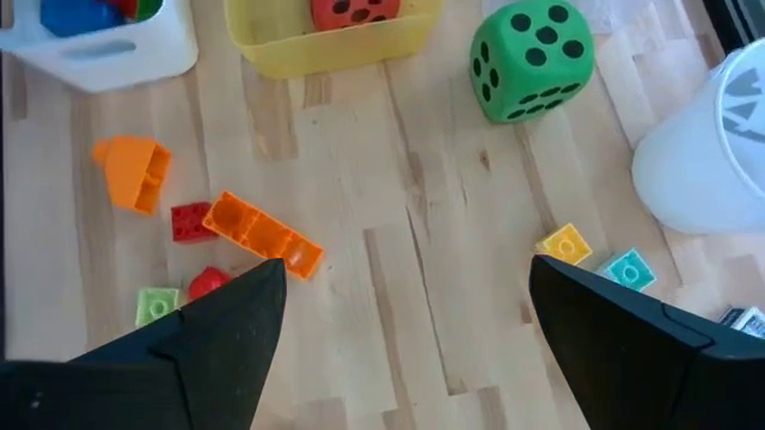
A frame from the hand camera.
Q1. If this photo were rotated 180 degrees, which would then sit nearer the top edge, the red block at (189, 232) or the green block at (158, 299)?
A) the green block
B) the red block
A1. A

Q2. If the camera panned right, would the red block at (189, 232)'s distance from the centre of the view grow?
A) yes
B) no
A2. A

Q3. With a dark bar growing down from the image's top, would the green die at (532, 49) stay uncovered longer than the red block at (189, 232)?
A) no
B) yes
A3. A

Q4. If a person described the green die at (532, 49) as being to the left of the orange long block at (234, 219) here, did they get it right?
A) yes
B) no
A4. B

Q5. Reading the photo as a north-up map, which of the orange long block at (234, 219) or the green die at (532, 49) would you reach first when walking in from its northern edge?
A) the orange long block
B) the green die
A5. B

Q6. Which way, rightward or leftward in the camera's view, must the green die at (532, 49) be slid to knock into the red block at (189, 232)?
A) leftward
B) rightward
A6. A

